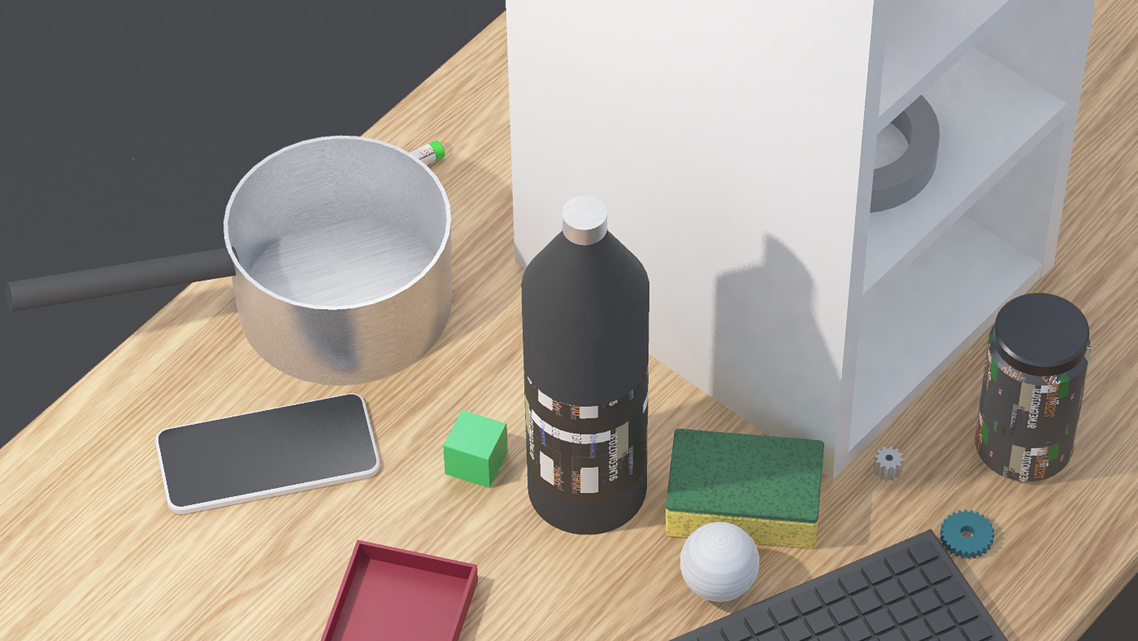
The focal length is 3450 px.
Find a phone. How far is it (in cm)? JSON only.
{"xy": [267, 453], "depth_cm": 255.0}
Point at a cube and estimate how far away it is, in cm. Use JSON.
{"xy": [475, 448], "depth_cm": 251.6}
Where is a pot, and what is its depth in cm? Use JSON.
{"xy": [313, 262], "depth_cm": 266.9}
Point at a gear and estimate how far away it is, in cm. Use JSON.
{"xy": [888, 464], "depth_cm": 252.9}
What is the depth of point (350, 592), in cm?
247.8
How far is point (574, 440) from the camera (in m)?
2.422
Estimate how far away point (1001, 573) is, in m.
2.486
